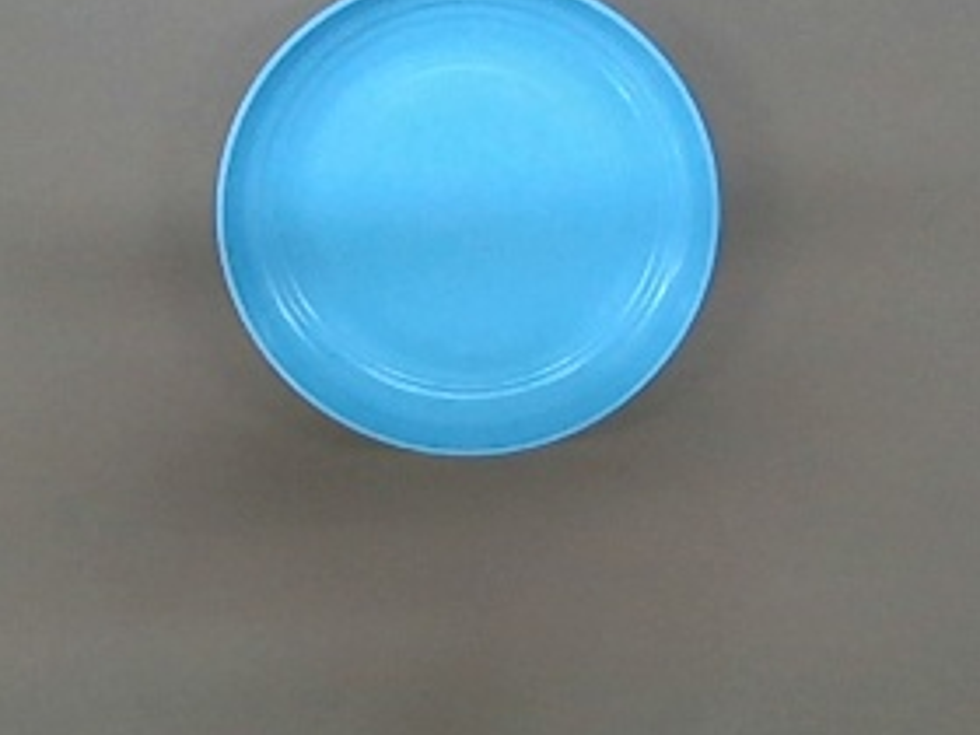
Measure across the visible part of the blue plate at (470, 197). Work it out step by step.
Real span ≈ 19.5 cm
Edge pixels: (218, 210), (715, 210)
Apparent span = 715 - 218 = 497 px
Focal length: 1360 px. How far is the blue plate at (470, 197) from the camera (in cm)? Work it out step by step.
Distance = focal length · real span / apparent span = 1360 · 19.5 / 497 = 53.4 cm
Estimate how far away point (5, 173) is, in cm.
55.1
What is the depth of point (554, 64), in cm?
53.4
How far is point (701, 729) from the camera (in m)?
0.622
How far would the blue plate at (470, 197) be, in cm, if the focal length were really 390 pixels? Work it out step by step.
Distance = focal length · real span / apparent span = 390 · 19.5 / 497 = 15.3 cm
